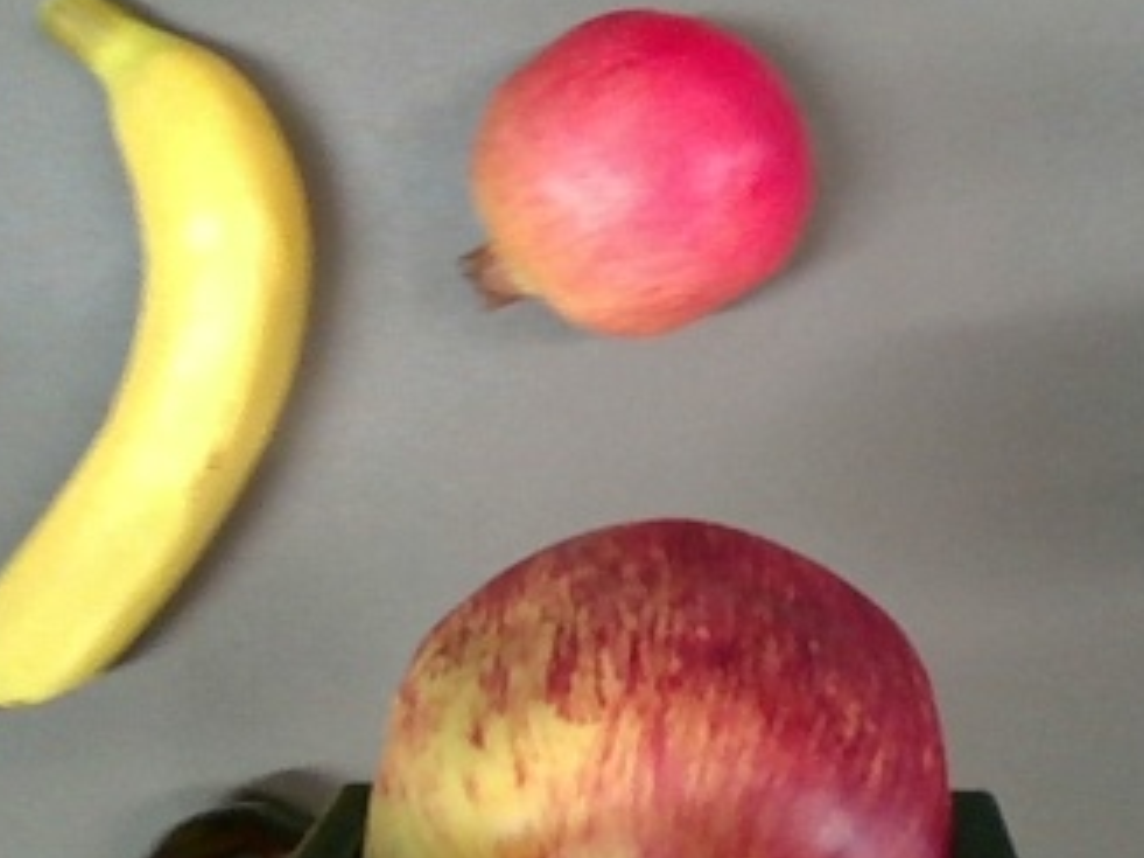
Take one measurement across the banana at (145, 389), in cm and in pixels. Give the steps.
Physical span ≈ 16.3 cm
Edge pixels: (112, 663), (188, 40)
Span in pixels = √((188 - 112)² + (663 - 40)²) = 628 px
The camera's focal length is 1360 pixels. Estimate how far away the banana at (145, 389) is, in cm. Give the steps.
Depth = focal length × physical span / span in pixels = 1360 × 16.3 / 628 = 35.3 cm
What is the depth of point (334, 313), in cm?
36.9
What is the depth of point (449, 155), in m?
0.362
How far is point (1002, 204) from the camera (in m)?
0.361
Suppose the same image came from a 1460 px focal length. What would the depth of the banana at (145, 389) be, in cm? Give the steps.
Depth = focal length × physical span / span in pixels = 1460 × 16.3 / 628 = 37.9 cm
